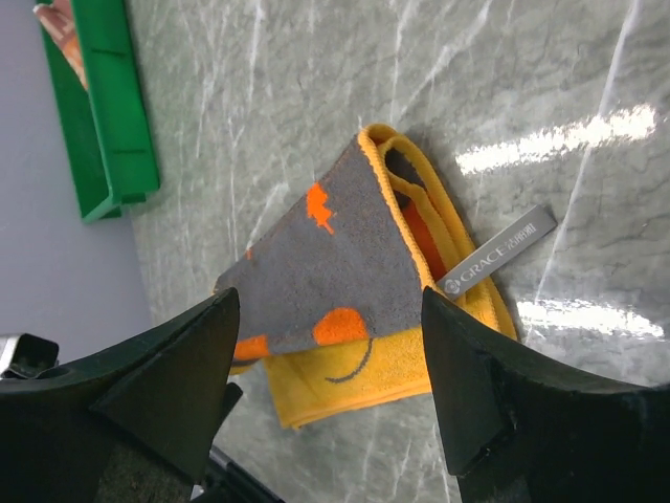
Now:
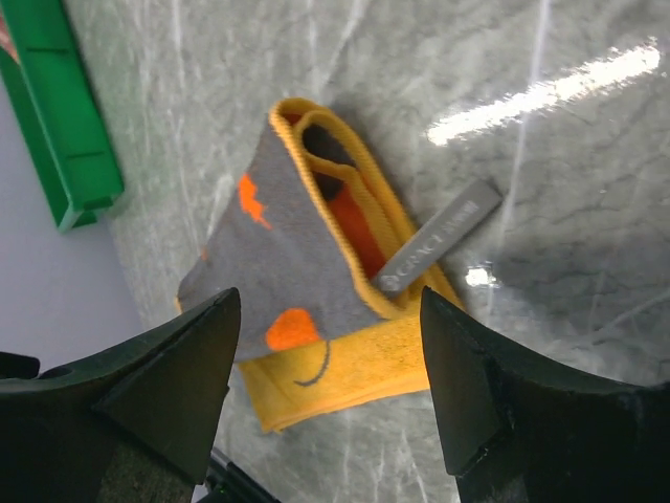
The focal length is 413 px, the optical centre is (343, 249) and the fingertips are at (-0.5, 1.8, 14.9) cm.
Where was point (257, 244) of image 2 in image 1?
[315, 247]
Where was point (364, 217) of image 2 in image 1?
[429, 230]
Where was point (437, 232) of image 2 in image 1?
[499, 246]
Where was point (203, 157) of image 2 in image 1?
[260, 165]
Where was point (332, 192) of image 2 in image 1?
[402, 206]
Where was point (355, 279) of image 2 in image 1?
[422, 280]
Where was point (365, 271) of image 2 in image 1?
[432, 275]
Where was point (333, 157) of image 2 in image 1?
[406, 177]
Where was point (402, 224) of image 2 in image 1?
[462, 239]
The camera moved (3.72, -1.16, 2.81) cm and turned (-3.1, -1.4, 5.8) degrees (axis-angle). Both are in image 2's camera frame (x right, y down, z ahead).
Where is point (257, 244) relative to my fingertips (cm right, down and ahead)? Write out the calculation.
Same point in image 1: (315, 247)
Lens distortion: small
Without the rotation = (315, 247) rotated by (3.1, 1.4, -5.8) degrees = (324, 227)
Disparity in x = 324 - 257 = 67 px
Pixels from centre = 324 - 343 = -19 px
Depth = (focal length * move right - pixels from centre * move ahead) / disparity = (413 * 3.72 - (-19) * 2.81) / 67 = (1536.36 - (-53.39)) / 67 = 1589.75 / 67 = 23.7 cm
Right of the camera = (x - centre x) * depth / focal length = (257 - 343) * 23.7 / 413 = -4.9 cm
Down from the camera = (y - centre y) * depth / focal length = (244 - 249) * 23.7 / 413 = -0.3 cm
From the fingertips = (right, down, depth) - fingertips = (-4.9, -0.3, 23.7) - (-0.5, 1.8, 14.9) = (-4.4, -2.1, 8.8) cm
Between the fingers? no
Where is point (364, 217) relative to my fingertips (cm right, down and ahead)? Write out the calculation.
Same point in image 1: (429, 230)
Lens distortion: small
Without the rotation = (429, 230) rotated by (3.1, 1.4, -5.8) degrees = (436, 198)
Disparity in x = 436 - 364 = 72 px
Pixels from centre = 436 - 343 = 93 px
Depth = (focal length * move right - pixels from centre * move ahead) / disparity = (413 * 3.72 - 93 * 2.81) / 72 = (1536.36 - 261.33) / 72 = 1275.03 / 72 = 17.7 cm
Right of the camera = (x - centre x) * depth / focal length = (364 - 343) * 17.7 / 413 = 0.9 cm
Down from the camera = (y - centre y) * depth / focal length = (217 - 249) * 17.7 / 413 = -1.4 cm
From the fingertips = (right, down, depth) - fingertips = (0.9, -1.4, 17.7) - (-0.5, 1.8, 14.9) = (1.4, -3.2, 2.8) cm
Between the fingers? no
